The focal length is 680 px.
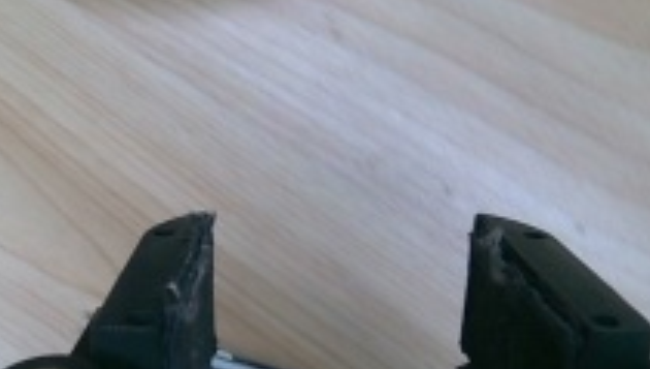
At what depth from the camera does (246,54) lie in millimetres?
162

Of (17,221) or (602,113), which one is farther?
(602,113)

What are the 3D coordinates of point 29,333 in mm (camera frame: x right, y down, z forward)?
(-64, 32, 141)

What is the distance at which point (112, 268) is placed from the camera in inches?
5.75

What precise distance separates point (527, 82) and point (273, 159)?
65mm

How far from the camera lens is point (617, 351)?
0.07 metres

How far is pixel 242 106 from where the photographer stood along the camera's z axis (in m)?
0.16

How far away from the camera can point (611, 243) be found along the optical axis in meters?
0.16

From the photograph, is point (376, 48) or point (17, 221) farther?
point (376, 48)

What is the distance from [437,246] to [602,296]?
0.08 meters

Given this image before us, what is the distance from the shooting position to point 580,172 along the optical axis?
164 mm

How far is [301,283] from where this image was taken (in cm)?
15.0

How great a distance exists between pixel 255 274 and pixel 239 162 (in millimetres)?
26

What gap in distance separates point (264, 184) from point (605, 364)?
9.5 cm

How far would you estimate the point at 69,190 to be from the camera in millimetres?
149

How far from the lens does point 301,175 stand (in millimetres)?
156

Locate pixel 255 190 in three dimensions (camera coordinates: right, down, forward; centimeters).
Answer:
(-1.6, 0.2, 15.4)

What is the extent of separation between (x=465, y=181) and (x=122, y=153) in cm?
8.0

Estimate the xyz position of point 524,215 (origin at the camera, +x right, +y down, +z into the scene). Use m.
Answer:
(0.046, 0.007, 0.160)

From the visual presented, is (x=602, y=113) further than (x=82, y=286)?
Yes
